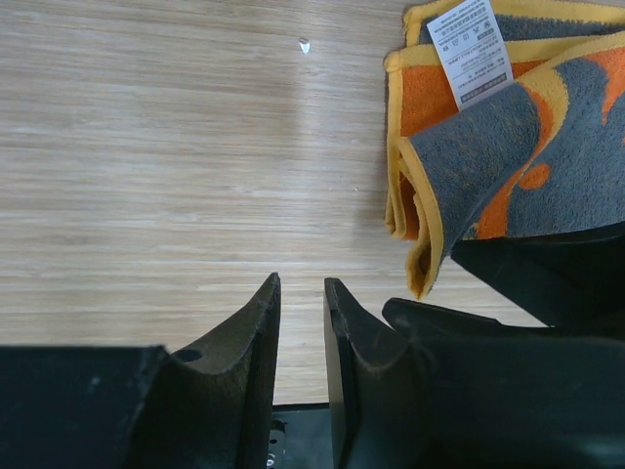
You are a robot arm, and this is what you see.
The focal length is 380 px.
distance from camera to point x=384, y=436: 5.2 centimetres.
distance point x=384, y=436 to the white care label located at x=474, y=49: 20.1 centimetres.
closer: point x=115, y=260 or point x=337, y=89: Point x=337, y=89.
distant one of point x=558, y=185, the white care label located at x=474, y=49: Point x=558, y=185.
dist point x=376, y=309 to point x=324, y=360: 5.9 centimetres.
